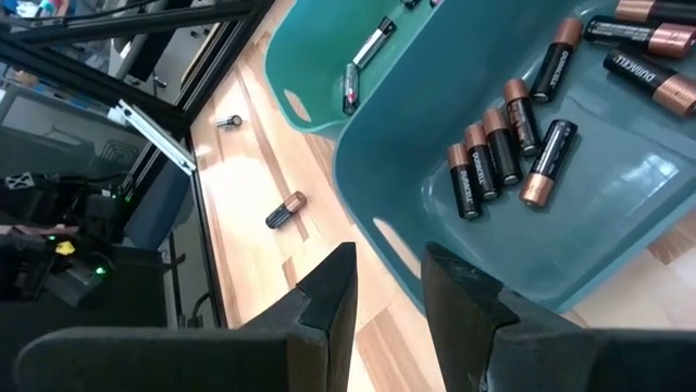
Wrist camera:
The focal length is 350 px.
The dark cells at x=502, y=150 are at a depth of 8.3 inches.
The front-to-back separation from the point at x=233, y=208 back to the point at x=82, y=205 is 7.8 inches.
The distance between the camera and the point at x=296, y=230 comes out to 13.5 inches.
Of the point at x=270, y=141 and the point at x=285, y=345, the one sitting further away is the point at x=270, y=141.
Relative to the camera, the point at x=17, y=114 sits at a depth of 68.0 inches.
